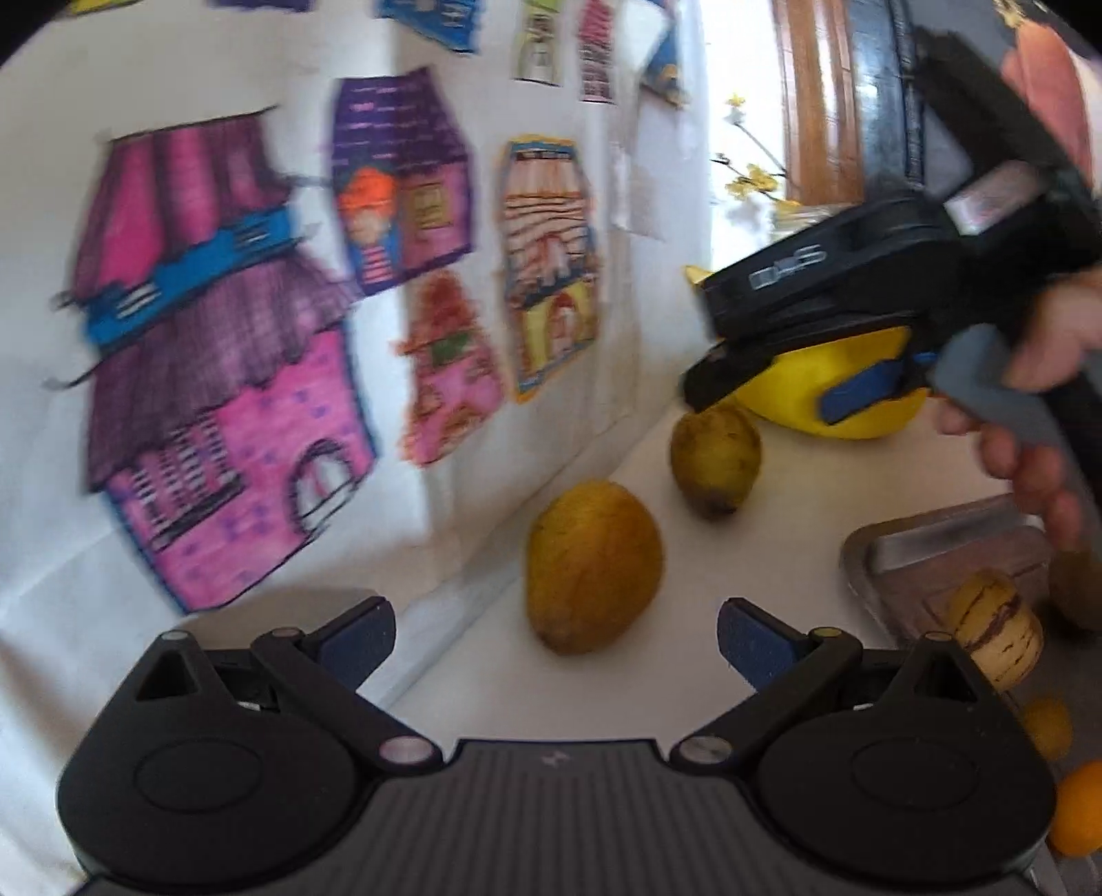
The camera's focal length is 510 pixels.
Which side edge of the image is the yellow bowl located at (786, 393) not close to, right or left?
left
Because of the metal tray located at (904, 567), which side of the frame is the risky lane, left or right?
right
